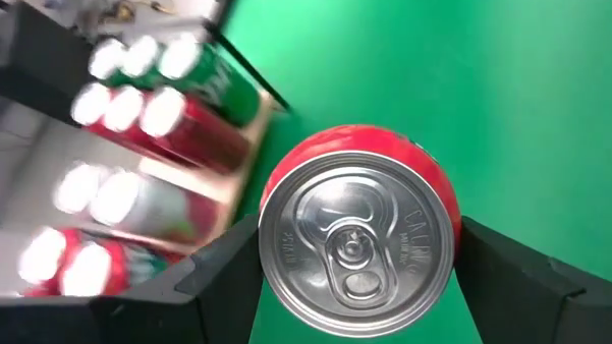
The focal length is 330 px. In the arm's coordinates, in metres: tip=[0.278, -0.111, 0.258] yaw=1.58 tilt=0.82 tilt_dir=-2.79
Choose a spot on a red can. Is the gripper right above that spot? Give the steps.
Red can: pixel (51, 249)
Where the gripper would land: (359, 229)
Offset right in the image ≈ -0.347 m
Offset up in the image ≈ 0.032 m, after correcting for the viewing angle (in raw pixels, the point is below the landing spot)
Image right, in the arm's axes = (cos(yaw), sin(yaw)) = (cos(1.58), sin(1.58)) = (-0.009, 1.000)
Image up, in the arm's axes = (-sin(yaw), cos(yaw)) = (-1.000, -0.009)
Move = offset right × image right + offset up × image up = -0.347 × (-0.009, 1.000) + 0.032 × (-1.000, -0.009) = (-0.029, -0.347) m
New position = tip + move = (0.278, -0.111) + (-0.029, -0.347) = (0.249, -0.458) m
Distance to move = √((-0.029)² + (-0.347)²) = 0.348 m
Lined up (within 0.02 m)? 0.348 ≥ 0.02, so no
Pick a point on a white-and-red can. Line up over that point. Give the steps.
White-and-red can: pixel (141, 205)
Where the gripper would land: (359, 229)
Offset right in the image ≈ -0.249 m
Offset up in the image ≈ 0.071 m
Image right, in the arm's axes = (cos(yaw), sin(yaw)) = (cos(1.58), sin(1.58)) = (-0.009, 1.000)
Image up, in the arm's axes = (-sin(yaw), cos(yaw)) = (-1.000, -0.009)
Move = offset right × image right + offset up × image up = -0.249 × (-0.009, 1.000) + 0.071 × (-1.000, -0.009) = (-0.069, -0.250) m
New position = tip + move = (0.278, -0.111) + (-0.069, -0.250) = (0.209, -0.361) m
Distance to move = √((-0.069)² + (-0.250)²) = 0.259 m
Lined up before the move (within 0.02 m)? 0.259 ≥ 0.02, so no
